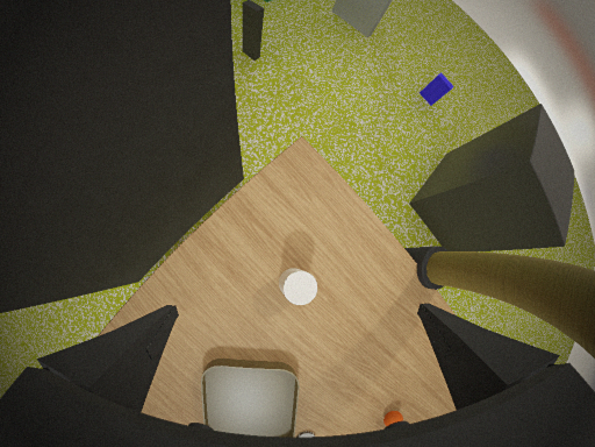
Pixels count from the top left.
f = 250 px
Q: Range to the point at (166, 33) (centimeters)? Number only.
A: 24.4
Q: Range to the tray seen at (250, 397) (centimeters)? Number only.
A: 36.8
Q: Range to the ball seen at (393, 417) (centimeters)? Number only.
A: 37.9
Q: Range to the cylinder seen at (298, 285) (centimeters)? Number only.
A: 34.4
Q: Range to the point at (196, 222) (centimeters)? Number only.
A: 119.4
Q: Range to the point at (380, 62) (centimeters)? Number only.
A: 153.8
